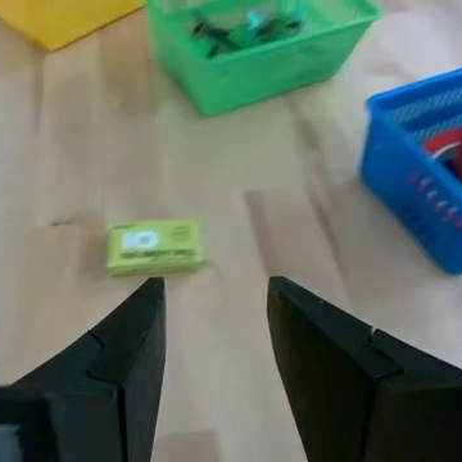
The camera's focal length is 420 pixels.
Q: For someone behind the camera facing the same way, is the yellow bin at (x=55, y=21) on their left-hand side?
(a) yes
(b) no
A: (a)
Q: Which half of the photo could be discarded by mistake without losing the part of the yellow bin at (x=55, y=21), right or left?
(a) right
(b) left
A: (a)
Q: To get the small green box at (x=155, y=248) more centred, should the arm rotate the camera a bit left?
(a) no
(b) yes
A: (b)
